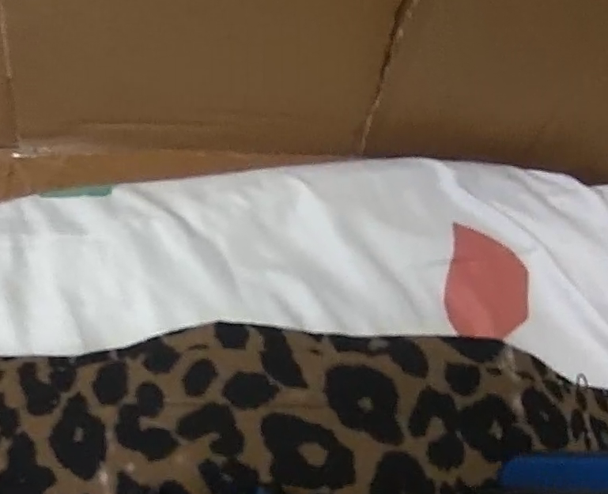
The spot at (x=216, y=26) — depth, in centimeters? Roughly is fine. 26 cm
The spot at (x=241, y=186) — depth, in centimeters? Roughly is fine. 28 cm
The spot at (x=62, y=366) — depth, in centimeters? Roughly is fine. 19 cm
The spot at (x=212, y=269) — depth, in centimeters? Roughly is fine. 24 cm
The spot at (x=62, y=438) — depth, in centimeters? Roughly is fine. 17 cm
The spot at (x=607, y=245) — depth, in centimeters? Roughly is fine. 31 cm
